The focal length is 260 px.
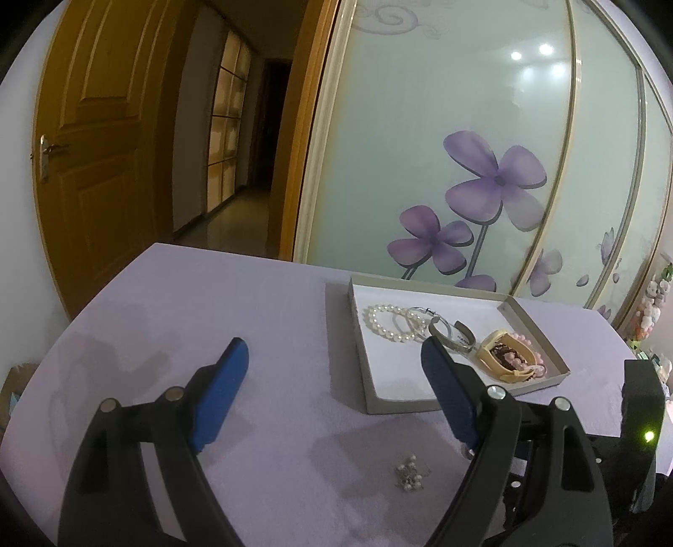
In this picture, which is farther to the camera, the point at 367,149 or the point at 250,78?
the point at 250,78

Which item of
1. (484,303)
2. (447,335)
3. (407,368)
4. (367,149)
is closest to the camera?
(407,368)

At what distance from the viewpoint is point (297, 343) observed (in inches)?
10.82

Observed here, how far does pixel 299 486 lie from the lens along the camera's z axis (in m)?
0.142

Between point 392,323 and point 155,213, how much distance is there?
143.3 centimetres

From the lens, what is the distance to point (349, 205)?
0.732 m

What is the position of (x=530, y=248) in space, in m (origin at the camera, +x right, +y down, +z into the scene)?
(0.767, -0.098, 0.806)

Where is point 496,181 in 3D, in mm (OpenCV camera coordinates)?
(522, -299, 681)

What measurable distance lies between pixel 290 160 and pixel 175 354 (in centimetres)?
57.1

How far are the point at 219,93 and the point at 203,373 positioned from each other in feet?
9.656

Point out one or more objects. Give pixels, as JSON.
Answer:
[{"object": "pale green glass door", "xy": [421, 147]}]

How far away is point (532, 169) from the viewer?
0.646 meters

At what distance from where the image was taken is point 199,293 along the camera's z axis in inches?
12.25

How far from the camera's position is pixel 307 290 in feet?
1.207

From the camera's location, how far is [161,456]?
4.5 cm

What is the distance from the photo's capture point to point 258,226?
269.0 centimetres

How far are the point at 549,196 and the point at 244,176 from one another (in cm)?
362.8

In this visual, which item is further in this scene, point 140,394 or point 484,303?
point 484,303
